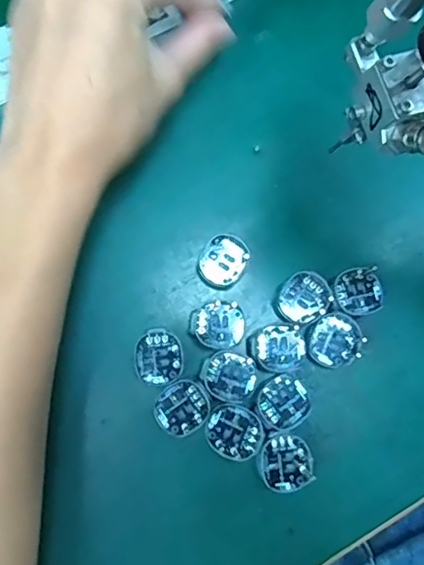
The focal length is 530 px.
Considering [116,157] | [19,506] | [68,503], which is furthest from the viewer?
[68,503]

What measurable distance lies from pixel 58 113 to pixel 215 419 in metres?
0.164

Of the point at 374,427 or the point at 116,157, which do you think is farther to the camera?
the point at 374,427

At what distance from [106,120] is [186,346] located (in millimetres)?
120

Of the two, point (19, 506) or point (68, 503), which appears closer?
point (19, 506)

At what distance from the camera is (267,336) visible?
0.279m

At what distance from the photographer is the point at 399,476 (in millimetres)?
286

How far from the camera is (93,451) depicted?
271mm

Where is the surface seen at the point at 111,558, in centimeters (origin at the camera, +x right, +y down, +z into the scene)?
(-4.9, 13.2, 26.2)

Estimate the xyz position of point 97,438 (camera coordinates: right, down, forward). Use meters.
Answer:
(-0.058, 0.079, 0.272)

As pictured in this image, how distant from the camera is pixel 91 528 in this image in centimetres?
26.4

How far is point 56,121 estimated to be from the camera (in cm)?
21.2

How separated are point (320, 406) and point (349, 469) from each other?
3.4 centimetres

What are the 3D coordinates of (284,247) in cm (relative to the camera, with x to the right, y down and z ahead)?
(4.0, -2.0, 29.2)

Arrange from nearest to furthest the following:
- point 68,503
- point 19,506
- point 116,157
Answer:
1. point 19,506
2. point 116,157
3. point 68,503

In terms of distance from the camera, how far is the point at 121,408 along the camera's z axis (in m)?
0.275

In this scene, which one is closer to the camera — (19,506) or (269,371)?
(19,506)

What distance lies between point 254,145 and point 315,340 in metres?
0.115

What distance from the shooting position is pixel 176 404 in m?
0.268

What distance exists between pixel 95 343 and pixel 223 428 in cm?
7.8

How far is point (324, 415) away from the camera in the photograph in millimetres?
284

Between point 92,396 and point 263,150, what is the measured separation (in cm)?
16.6

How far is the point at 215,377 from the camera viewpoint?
0.271 meters
